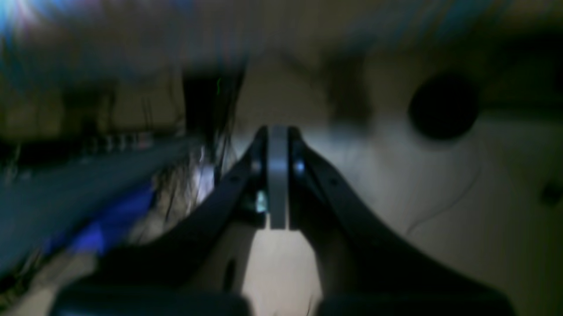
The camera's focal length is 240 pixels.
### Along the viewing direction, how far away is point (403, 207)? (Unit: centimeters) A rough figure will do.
40cm

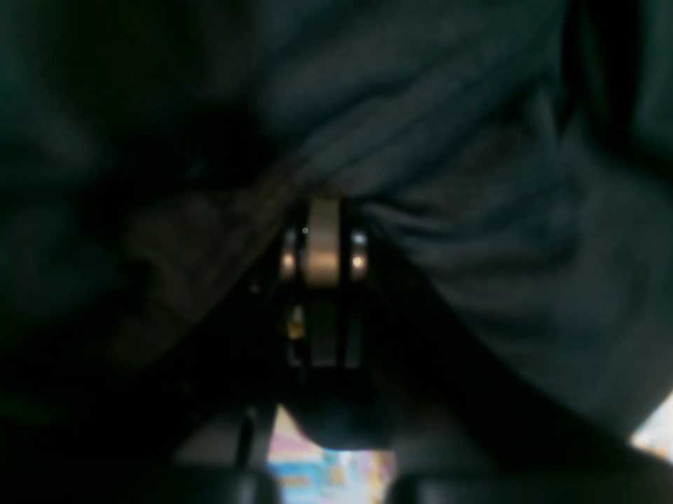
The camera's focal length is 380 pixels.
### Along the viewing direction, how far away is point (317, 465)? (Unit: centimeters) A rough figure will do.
14cm

